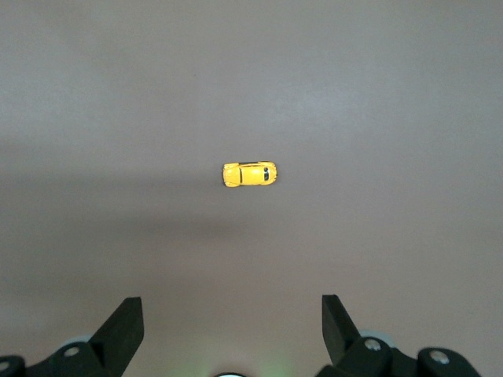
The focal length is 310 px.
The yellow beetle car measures 0.045 m across.
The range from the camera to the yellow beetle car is 0.585 m.
